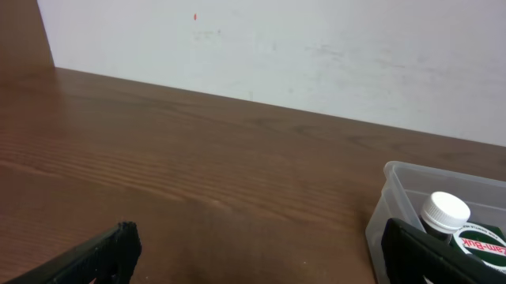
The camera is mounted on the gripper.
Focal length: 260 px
Moving straight along its axis, the tool tip reaches the level of the bottle at <445, 213> after 8.4 centimeters.
With the gripper as reference, the bottle at <445, 213> sits to the right.
